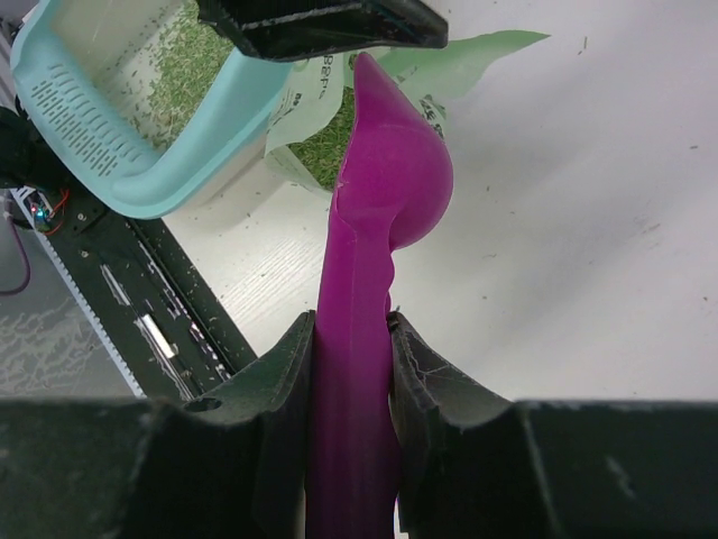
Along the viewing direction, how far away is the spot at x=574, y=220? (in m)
Around 0.510 m
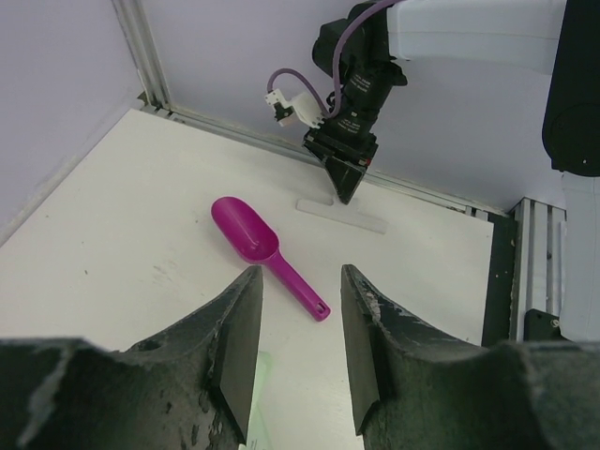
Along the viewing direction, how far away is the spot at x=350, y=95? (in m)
Around 0.461 m
